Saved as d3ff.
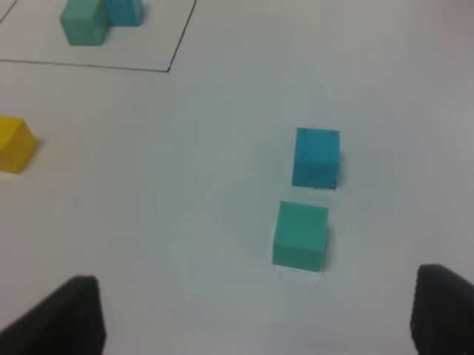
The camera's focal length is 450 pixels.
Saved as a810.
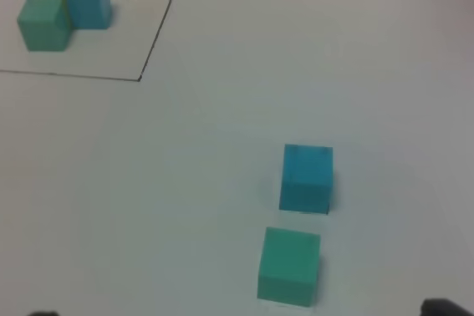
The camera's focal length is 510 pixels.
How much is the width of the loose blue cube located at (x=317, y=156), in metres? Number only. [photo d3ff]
0.04
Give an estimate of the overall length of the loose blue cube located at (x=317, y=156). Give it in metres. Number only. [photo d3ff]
0.06
